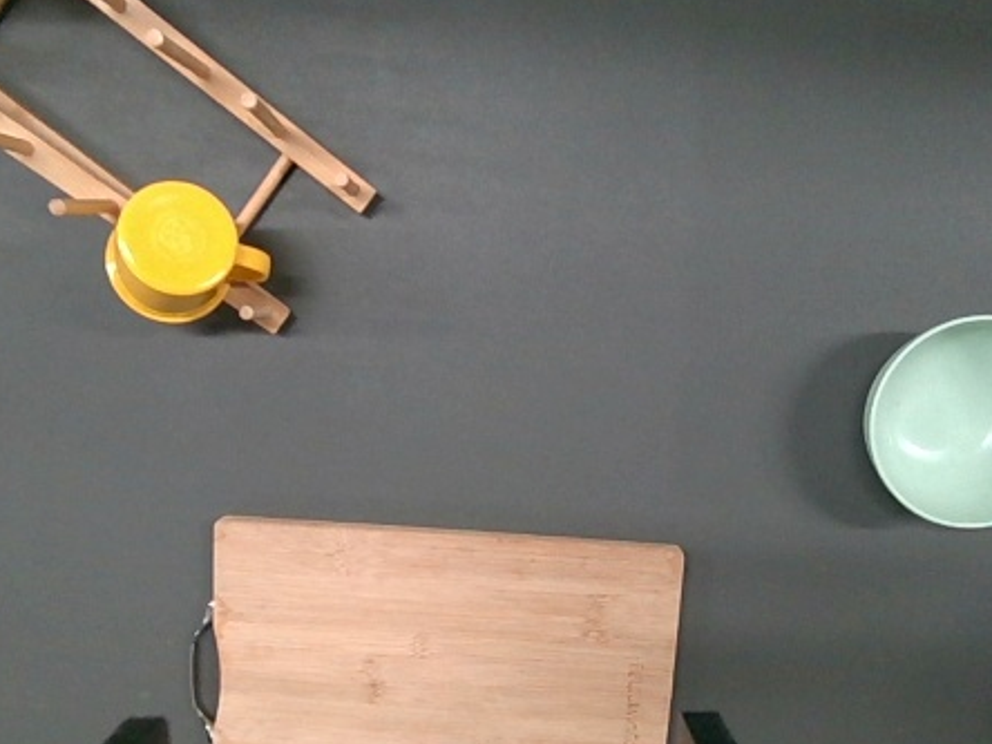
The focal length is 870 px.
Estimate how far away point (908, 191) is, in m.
0.568
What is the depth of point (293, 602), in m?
0.618
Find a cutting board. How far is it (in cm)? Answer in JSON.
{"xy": [439, 689], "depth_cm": 62.2}
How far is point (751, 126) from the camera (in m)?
0.566
